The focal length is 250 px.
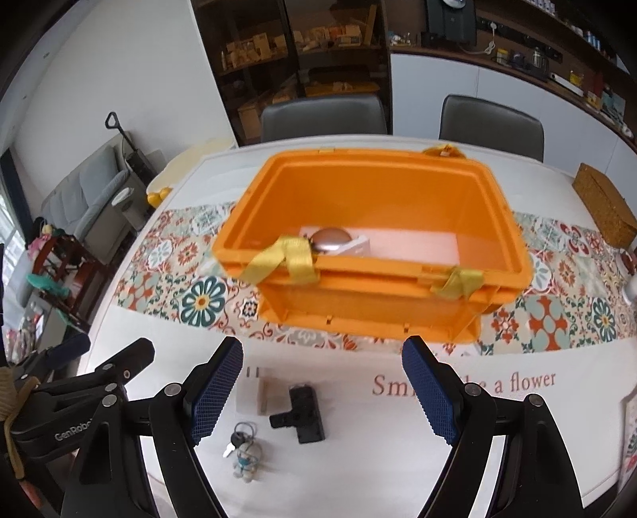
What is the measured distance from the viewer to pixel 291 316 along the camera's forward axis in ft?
1.011

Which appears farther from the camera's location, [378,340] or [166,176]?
[166,176]

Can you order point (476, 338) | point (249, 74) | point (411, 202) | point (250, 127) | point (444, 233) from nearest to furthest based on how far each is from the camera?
point (476, 338) < point (411, 202) < point (444, 233) < point (249, 74) < point (250, 127)

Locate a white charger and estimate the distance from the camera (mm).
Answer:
(250, 391), 254 mm

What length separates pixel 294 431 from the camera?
0.241 metres

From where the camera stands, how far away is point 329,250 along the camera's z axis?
0.340m

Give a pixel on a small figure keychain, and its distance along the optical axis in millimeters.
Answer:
[243,450], 210 millimeters

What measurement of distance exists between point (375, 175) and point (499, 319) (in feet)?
0.861

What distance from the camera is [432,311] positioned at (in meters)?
0.237

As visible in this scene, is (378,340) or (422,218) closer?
(378,340)

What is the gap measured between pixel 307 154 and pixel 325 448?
36.1 centimetres

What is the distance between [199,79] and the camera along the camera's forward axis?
1.042 metres

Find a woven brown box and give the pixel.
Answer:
(605,205)

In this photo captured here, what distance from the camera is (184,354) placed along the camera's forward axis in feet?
1.031

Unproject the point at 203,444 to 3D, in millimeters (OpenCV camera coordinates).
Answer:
(-154, 220, 236)

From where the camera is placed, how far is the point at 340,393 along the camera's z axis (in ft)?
0.858

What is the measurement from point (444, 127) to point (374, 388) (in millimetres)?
701

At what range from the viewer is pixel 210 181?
596mm

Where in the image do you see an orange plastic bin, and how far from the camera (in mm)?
(374, 303), 245 mm

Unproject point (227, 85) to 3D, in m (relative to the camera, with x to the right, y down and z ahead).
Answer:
(-0.495, -0.984, 0.922)

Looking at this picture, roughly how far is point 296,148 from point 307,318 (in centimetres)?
51.8
